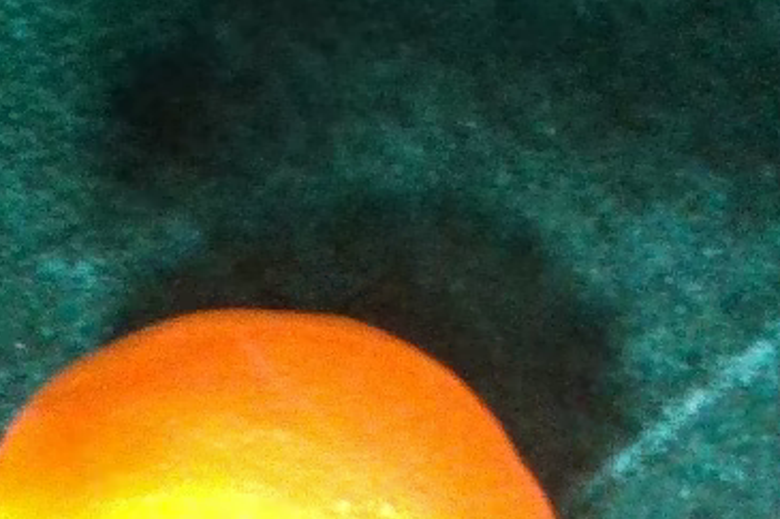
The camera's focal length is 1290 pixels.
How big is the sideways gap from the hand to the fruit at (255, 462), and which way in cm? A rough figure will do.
About 1 centimeter left.
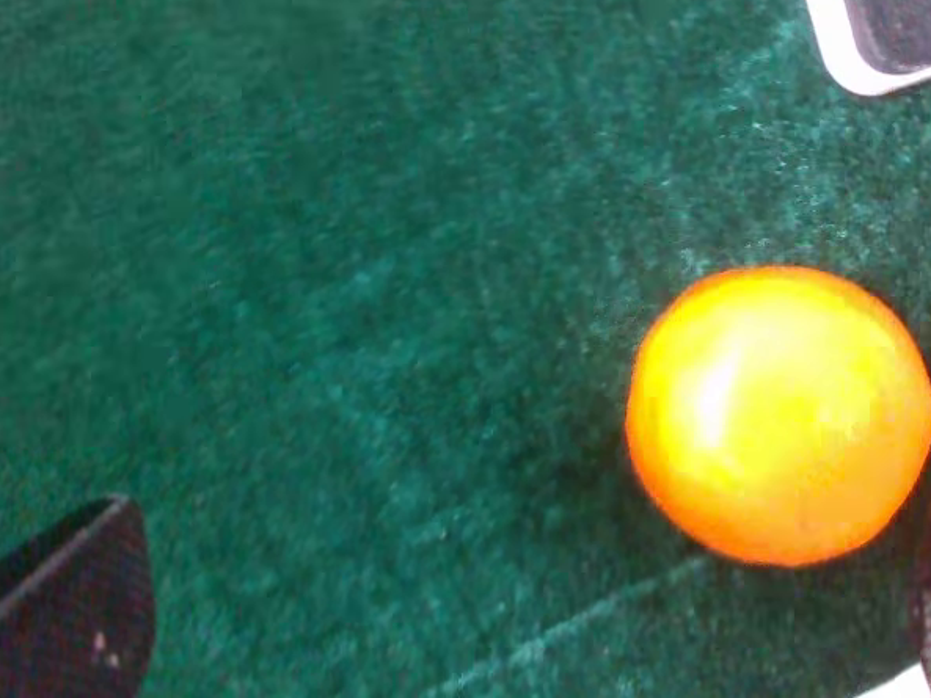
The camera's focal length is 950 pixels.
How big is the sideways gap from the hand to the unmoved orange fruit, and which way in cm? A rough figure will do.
About 6 centimeters right.
